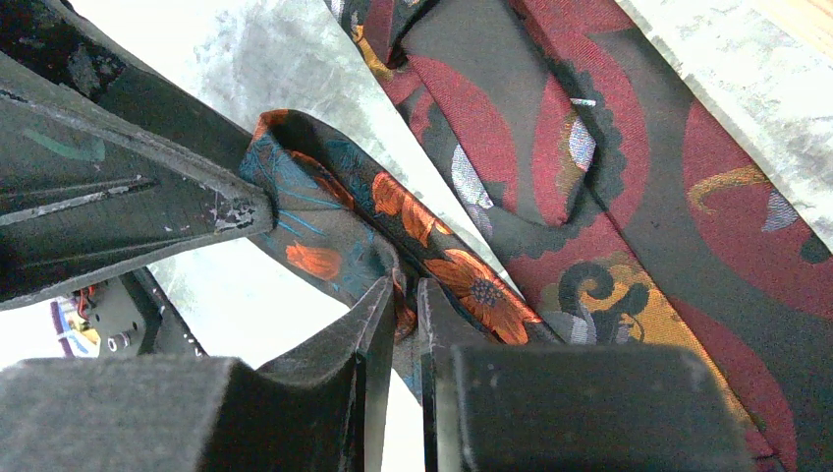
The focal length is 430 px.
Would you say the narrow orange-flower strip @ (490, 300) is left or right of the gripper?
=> right
